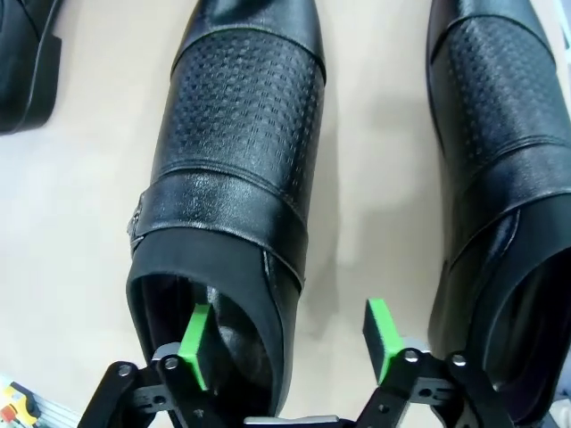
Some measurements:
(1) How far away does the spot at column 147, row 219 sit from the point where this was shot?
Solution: I'd say 4.7 inches.
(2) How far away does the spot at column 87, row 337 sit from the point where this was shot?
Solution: I'd say 9.5 inches.
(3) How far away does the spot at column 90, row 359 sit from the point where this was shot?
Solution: I'd say 9.8 inches.
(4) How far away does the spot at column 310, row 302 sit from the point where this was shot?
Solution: I'd say 7.9 inches.
